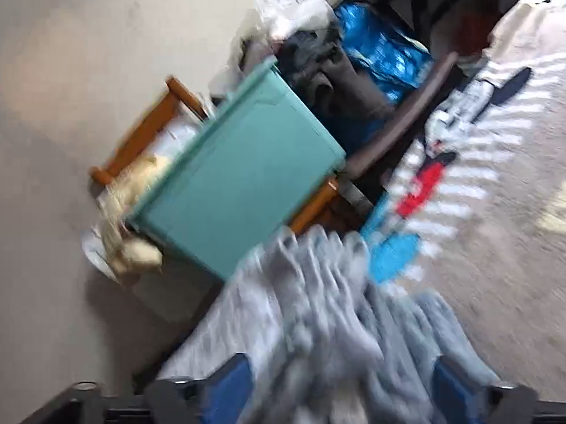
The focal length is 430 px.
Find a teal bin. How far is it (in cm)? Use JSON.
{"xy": [265, 153], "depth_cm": 90.7}
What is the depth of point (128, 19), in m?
1.085
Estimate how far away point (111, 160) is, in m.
1.135
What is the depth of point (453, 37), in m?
1.431
